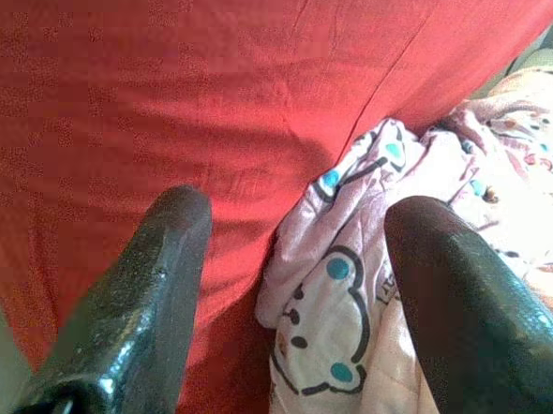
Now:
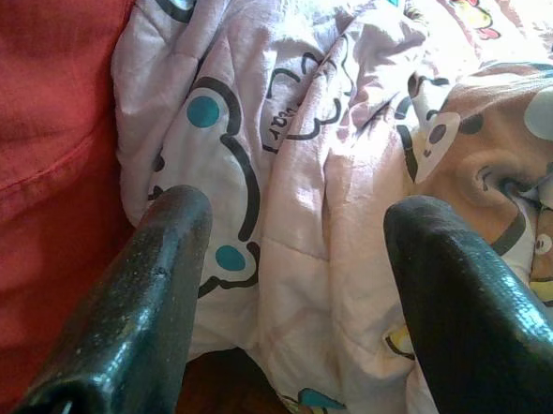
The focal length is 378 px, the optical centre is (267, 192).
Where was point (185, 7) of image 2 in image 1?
[331, 193]
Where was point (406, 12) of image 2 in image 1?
[487, 192]
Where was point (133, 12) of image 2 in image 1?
[302, 199]
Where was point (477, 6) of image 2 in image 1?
[550, 170]
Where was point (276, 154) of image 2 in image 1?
[386, 305]
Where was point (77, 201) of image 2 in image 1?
[238, 312]
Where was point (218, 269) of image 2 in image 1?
[331, 378]
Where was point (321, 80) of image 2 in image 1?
hidden
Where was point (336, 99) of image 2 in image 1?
hidden
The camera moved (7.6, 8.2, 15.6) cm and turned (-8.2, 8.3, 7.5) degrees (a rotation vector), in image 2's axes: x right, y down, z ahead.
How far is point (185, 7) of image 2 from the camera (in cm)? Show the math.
In image 1: (331, 193)
Lens distortion: small
Without the rotation = (331, 193) rotated by (8.2, -8.3, -7.5) degrees = (272, 134)
Shift in y = 134 - 7 = 127 px
Pixels from centre = 134 - 192 = -58 px
Depth = (focal length * move down - pixels from centre * move ahead) / shift = (378 * 8.2 - (-58) * 15.6) / 127 = (3099.6 - (-904.8)) / 127 = 4004.4 / 127 = 31.5 cm
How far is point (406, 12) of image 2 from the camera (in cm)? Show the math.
In image 1: (487, 192)
Lens distortion: small
Without the rotation = (487, 192) rotated by (8.2, -8.3, -7.5) degrees = (416, 116)
Shift in y = 116 - 12 = 104 px
Pixels from centre = 116 - 192 = -76 px
Depth = (focal length * move down - pixels from centre * move ahead) / shift = (378 * 8.2 - (-76) * 15.6) / 104 = (3099.6 - (-1185.6)) / 104 = 4285.2 / 104 = 41.2 cm
